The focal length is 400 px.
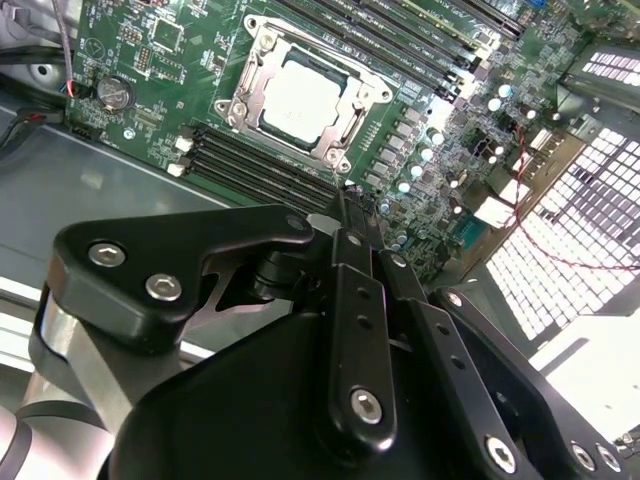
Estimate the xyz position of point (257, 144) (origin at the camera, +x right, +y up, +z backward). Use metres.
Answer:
(-0.044, 0.066, -0.280)

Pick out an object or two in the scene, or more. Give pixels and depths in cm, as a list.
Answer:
- cover plate [249, 96]: 25.9 cm

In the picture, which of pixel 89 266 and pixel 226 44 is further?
pixel 226 44

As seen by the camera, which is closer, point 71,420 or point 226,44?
point 226,44

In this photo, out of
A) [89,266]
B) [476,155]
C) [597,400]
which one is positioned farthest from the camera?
[597,400]

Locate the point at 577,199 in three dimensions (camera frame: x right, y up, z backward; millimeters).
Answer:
(150, 22, -227)

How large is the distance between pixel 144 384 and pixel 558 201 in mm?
252

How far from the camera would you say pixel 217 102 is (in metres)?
0.264

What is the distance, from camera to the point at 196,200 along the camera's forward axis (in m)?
0.286

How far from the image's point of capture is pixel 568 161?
244mm

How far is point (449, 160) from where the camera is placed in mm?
281

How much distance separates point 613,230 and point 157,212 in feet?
0.849

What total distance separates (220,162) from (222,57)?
7.0cm

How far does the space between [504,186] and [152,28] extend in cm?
24.8

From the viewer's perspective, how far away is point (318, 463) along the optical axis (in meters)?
0.060

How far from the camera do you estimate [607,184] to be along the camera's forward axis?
8.32 inches

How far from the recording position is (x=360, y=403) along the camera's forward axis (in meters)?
0.064

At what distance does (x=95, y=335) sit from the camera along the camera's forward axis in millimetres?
71
